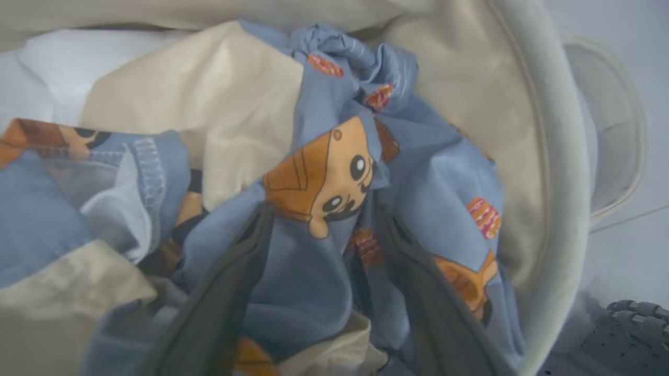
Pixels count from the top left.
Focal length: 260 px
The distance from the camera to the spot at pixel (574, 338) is thirty-eight centimetres.
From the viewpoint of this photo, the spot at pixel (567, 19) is thirty-five centimetres away.
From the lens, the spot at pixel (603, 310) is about thirty-nine centimetres away.
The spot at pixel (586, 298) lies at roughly thirty-eight centimetres from the camera.
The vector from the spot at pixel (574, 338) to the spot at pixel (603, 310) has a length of seven centimetres.
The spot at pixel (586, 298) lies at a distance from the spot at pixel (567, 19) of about forty-two centimetres.
